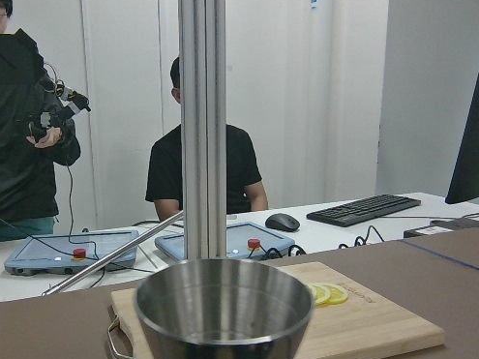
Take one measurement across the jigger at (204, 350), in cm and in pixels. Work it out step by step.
True size ≈ 3.8 cm
Endpoints: (152, 350), (295, 350)
Size in the image = 295 − 152 = 143 px
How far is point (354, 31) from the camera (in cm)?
245.7
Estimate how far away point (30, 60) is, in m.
1.122
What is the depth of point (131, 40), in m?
2.470
